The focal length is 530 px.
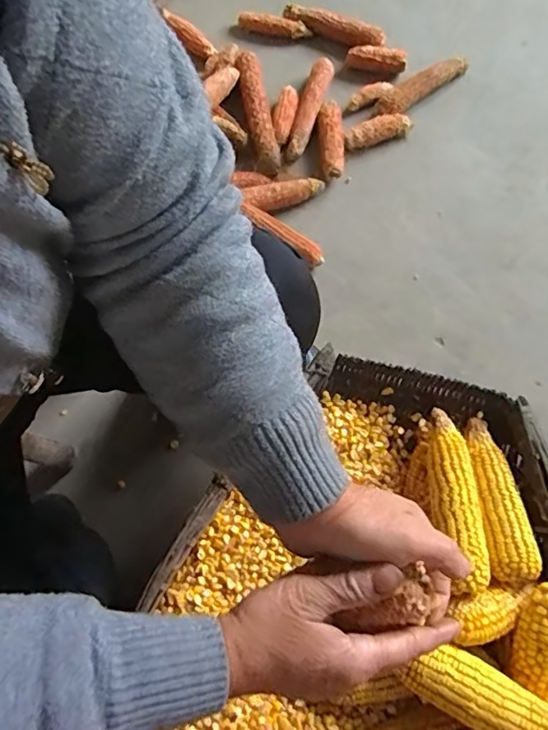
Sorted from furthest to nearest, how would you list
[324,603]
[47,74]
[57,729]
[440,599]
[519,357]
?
[519,357]
[440,599]
[324,603]
[57,729]
[47,74]

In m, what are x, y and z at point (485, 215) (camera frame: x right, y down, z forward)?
(0.331, -0.237, 0.815)

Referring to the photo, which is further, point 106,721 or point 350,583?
point 350,583

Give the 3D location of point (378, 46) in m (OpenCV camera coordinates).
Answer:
(0.174, -0.533, 0.853)

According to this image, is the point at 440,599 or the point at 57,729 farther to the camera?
the point at 440,599

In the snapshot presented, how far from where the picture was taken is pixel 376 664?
0.997 ft

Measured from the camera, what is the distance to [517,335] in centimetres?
76.8

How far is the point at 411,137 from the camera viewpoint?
846 mm

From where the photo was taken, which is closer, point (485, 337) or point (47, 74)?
point (47, 74)

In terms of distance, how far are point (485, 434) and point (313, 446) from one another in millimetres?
409

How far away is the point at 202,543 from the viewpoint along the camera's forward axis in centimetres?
61.1

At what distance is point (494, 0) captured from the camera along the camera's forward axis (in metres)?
0.898

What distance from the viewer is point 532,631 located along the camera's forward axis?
21.70 inches

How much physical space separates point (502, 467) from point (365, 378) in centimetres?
18.6

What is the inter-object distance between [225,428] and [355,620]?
13.8cm

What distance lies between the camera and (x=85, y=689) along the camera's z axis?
26.0 centimetres

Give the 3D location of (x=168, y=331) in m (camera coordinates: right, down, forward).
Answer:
(-0.059, -0.020, 0.297)

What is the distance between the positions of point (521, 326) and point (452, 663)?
462mm

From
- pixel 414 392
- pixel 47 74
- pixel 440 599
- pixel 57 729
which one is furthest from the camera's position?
pixel 414 392

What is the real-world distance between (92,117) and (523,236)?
2.515 feet

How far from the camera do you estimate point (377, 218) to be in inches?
32.14

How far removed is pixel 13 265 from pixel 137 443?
1.780 ft

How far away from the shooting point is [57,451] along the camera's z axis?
67.5 centimetres
